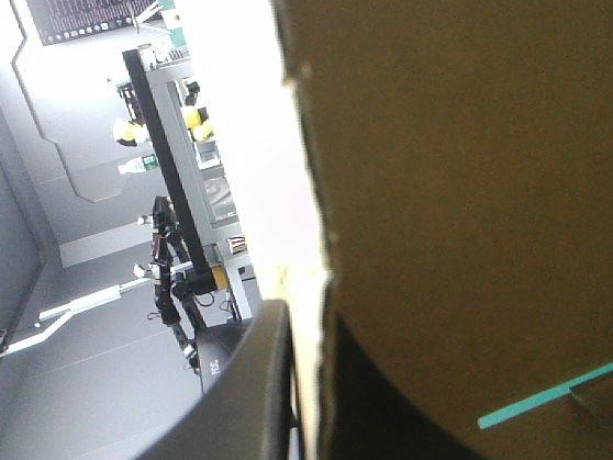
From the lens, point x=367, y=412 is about 3 in away.
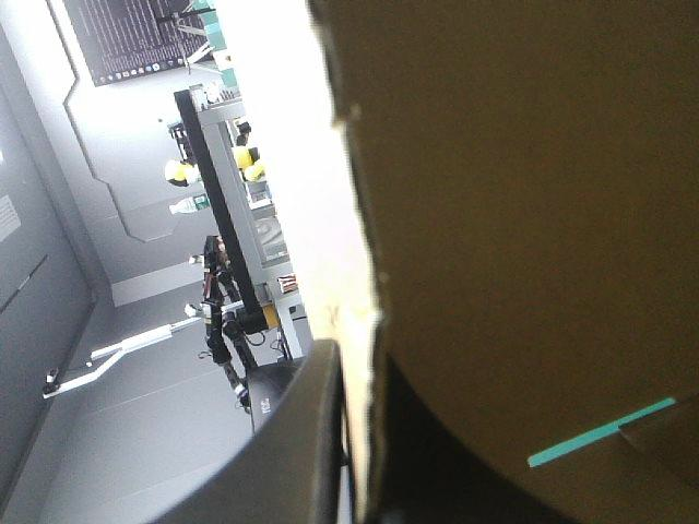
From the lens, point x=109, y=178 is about 227 in away.
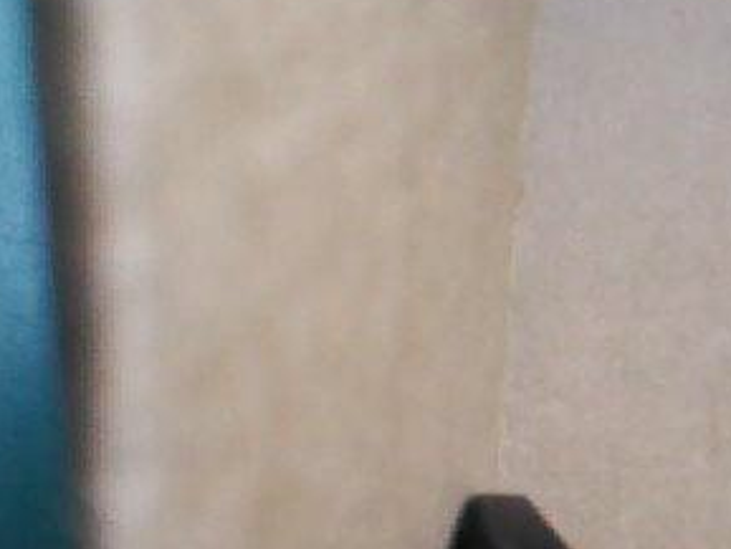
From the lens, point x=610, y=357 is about 7 in away.
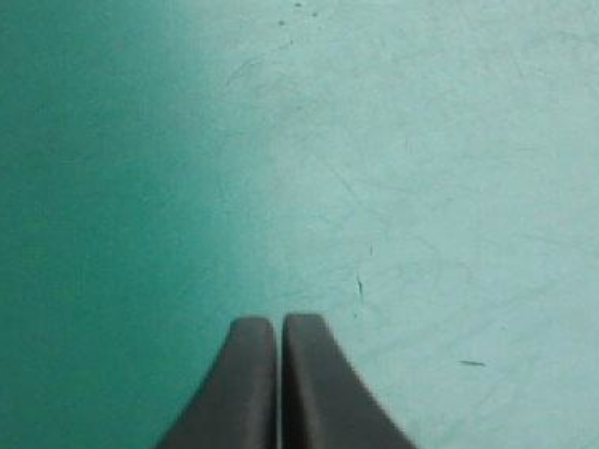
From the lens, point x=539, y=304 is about 12 in away.
